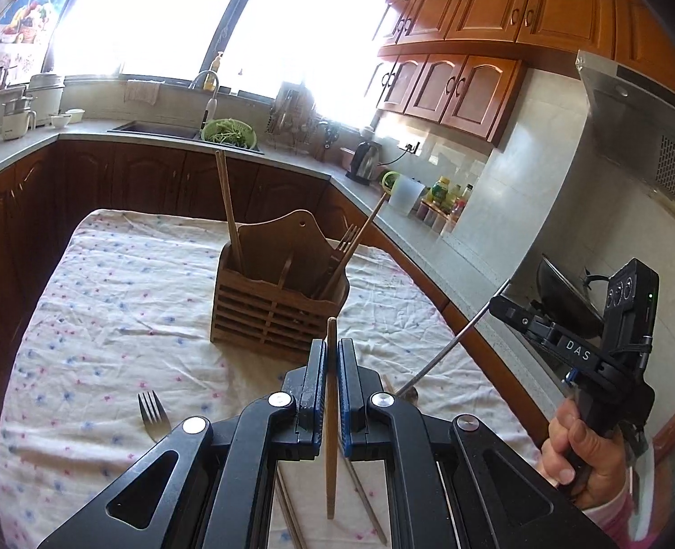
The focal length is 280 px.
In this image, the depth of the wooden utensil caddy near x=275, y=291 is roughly 30.4 cm.
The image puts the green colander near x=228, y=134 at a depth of 127.6 cm.
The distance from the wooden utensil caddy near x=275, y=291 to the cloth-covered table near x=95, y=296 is 28.4 cm.
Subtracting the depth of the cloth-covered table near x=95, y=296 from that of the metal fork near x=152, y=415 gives -7.6 cm.
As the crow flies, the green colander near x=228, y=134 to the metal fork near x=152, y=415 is 144.7 cm.
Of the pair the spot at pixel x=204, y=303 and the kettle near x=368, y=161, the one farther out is the kettle near x=368, y=161.
